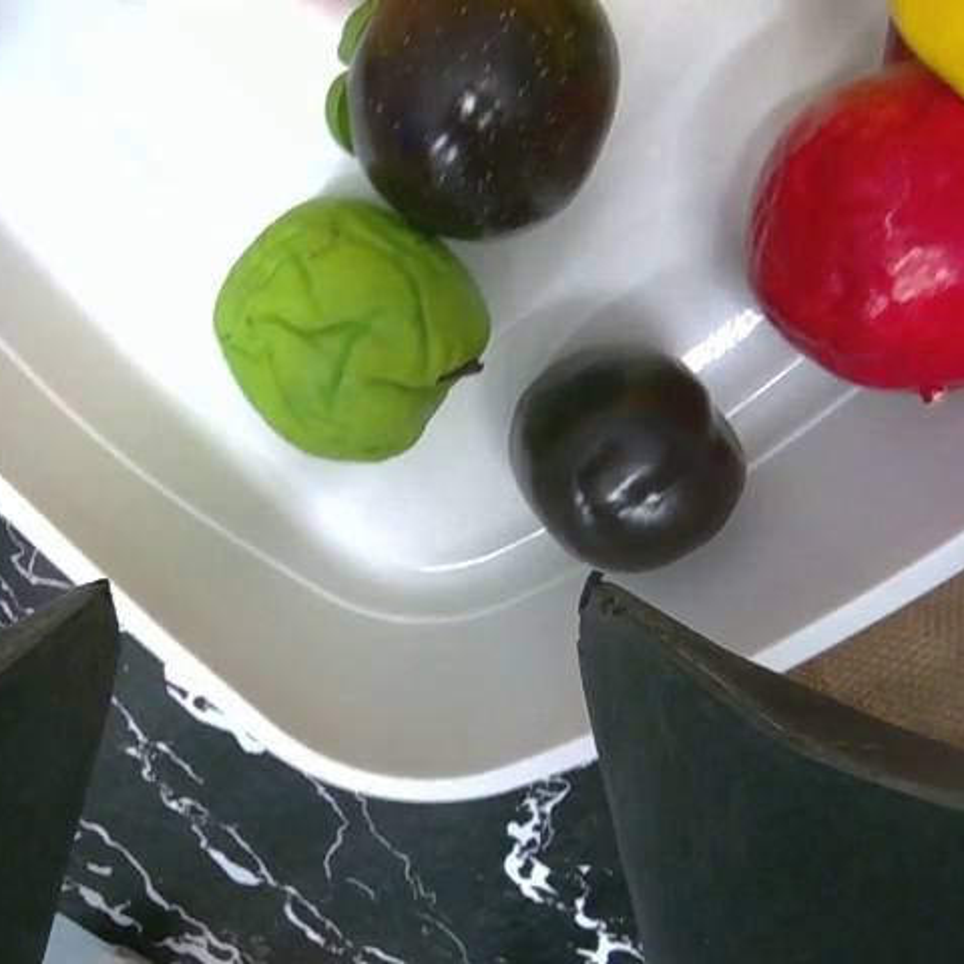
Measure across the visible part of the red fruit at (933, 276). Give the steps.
Physical size ≈ 6.5 cm
Endpoints: (927, 396), (943, 85)
Apparent size = √((943 − 927)² + (396 − 85)²) = 311 px
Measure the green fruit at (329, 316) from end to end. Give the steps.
Physical size ≈ 6.4 cm
Endpoints: (243, 251), (442, 400)
Apparent size = √((442 − 243)² + (400 − 251)²) = 249 px
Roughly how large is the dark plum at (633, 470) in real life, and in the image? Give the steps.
Physical size ≈ 6.3 cm
Endpoints: (556, 361), (690, 552)
Apparent size = √((690 − 556)² + (552 − 361)²) = 233 px
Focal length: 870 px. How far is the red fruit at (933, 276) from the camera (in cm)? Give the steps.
Depth = focal length × physical size / apparent size = 870 × 6.5 / 311 = 18.2 cm
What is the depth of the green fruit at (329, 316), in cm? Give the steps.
Depth = focal length × physical size / apparent size = 870 × 6.4 / 249 = 22.4 cm
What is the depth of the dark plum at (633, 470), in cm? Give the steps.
Depth = focal length × physical size / apparent size = 870 × 6.3 / 233 = 23.5 cm
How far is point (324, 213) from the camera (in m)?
0.219
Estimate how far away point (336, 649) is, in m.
0.275
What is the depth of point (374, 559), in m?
0.298
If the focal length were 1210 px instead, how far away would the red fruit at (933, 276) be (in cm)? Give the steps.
Depth = focal length × physical size / apparent size = 1210 × 6.5 / 311 = 25.3 cm
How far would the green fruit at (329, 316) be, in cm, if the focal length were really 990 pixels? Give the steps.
Depth = focal length × physical size / apparent size = 990 × 6.4 / 249 = 25.4 cm
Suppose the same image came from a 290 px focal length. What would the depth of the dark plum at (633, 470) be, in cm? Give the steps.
Depth = focal length × physical size / apparent size = 290 × 6.3 / 233 = 7.8 cm
